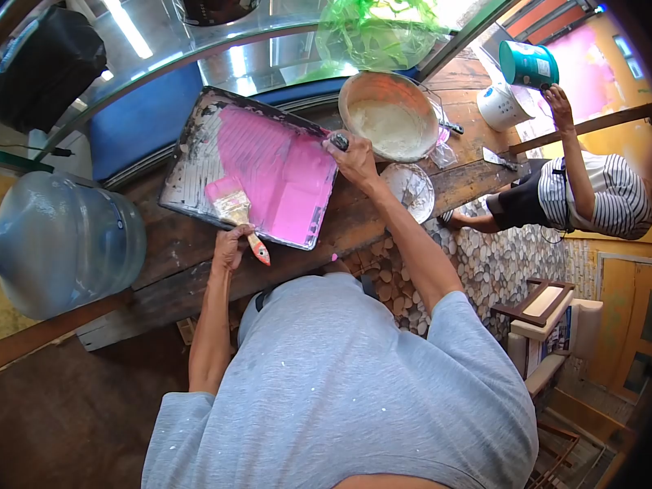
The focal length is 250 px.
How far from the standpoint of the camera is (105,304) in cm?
38.2

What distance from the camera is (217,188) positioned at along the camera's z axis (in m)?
0.473

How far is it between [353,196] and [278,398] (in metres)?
0.537

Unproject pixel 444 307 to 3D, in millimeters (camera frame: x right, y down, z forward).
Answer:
(170, 88, 321)

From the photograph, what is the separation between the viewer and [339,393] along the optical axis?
23.8 centimetres

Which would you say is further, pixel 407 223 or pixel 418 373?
pixel 407 223

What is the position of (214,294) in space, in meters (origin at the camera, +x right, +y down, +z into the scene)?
(-0.198, 0.090, 0.411)

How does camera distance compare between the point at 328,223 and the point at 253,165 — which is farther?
the point at 328,223

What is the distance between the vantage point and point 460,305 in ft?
1.003

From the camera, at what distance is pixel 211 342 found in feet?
1.190

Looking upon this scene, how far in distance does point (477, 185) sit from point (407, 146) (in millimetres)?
340

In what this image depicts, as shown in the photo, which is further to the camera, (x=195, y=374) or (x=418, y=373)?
(x=195, y=374)

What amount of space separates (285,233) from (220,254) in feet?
0.569

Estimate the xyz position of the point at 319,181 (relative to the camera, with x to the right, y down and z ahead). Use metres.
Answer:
(-0.015, -0.150, 0.582)

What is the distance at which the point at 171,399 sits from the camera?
0.241m

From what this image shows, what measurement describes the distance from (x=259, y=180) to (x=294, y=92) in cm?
27.4

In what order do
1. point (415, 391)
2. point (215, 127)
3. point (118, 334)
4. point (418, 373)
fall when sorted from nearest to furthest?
point (415, 391) < point (418, 373) < point (215, 127) < point (118, 334)

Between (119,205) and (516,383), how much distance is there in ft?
2.430

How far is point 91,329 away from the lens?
487 millimetres

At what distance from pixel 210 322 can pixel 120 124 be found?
579 mm

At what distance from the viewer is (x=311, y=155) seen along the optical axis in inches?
22.98

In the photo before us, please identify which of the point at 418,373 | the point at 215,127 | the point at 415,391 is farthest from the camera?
the point at 215,127

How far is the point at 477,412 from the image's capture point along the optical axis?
0.164m
